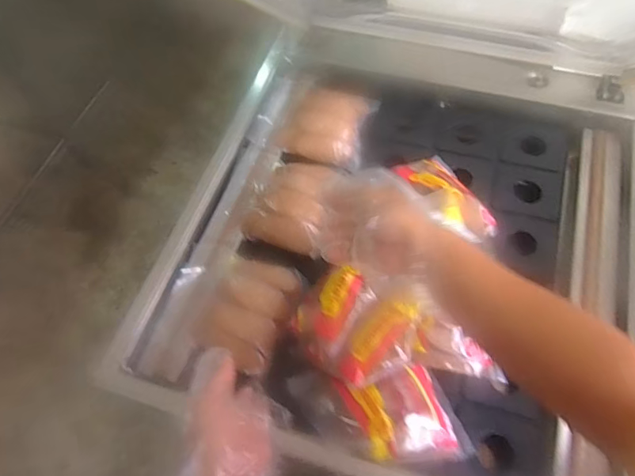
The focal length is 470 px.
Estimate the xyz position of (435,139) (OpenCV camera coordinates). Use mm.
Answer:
(179, -149, 707)

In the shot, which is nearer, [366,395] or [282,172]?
[366,395]

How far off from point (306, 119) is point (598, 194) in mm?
421

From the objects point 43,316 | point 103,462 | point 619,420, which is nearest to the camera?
point 619,420

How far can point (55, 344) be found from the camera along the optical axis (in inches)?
57.52

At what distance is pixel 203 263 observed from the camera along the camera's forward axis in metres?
0.601

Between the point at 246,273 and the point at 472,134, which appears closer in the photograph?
the point at 246,273

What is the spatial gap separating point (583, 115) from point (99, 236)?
1.495 m

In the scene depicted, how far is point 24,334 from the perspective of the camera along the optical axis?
4.929 feet

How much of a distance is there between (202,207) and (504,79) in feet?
1.602

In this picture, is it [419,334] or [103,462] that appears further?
[103,462]

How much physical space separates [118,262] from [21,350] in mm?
393

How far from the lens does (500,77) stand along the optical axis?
711mm

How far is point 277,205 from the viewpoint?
612 mm

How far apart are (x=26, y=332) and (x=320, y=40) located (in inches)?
52.86

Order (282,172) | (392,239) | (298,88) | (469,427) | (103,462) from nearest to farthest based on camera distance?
1. (392,239)
2. (469,427)
3. (282,172)
4. (298,88)
5. (103,462)

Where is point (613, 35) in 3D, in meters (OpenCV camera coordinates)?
(0.404, -0.276, 0.639)

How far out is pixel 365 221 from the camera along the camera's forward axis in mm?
400

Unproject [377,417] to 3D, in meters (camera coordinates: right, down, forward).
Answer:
(0.059, 0.178, 0.462)

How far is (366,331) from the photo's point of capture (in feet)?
1.627

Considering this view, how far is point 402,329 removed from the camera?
1.643ft

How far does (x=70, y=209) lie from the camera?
1.683 metres
